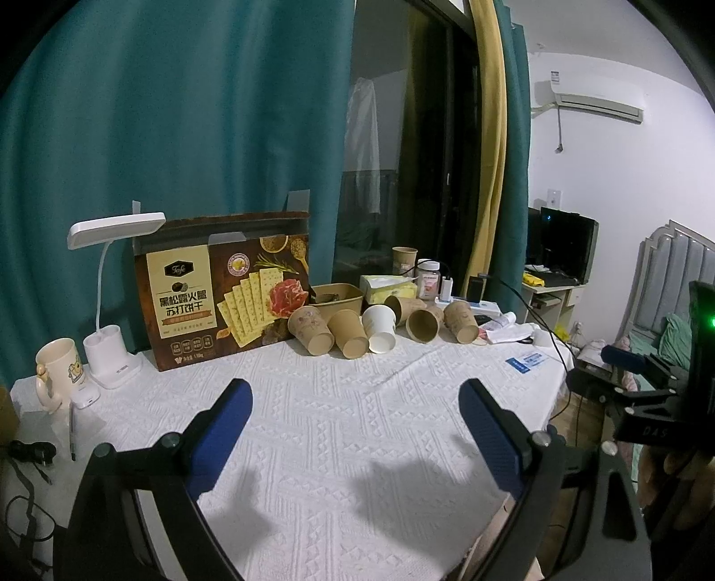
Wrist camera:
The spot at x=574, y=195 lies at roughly one hundred forty-seven centimetres from the camera.
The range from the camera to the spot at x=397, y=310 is sixty-two centimetres.
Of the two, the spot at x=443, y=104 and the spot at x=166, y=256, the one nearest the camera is the spot at x=166, y=256.
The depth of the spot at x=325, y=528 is twenty-one centimetres.
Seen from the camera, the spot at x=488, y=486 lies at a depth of twenty-five centimetres.
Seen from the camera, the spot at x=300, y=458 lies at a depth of twenty-nine centimetres.
